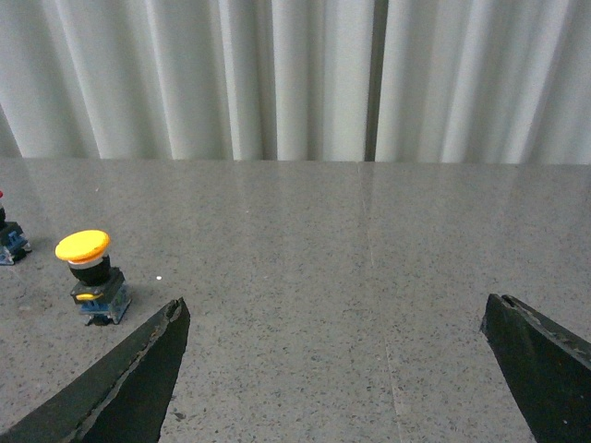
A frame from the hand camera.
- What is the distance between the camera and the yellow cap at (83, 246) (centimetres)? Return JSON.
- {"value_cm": 28.1}
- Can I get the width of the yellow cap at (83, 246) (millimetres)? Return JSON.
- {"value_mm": 37}
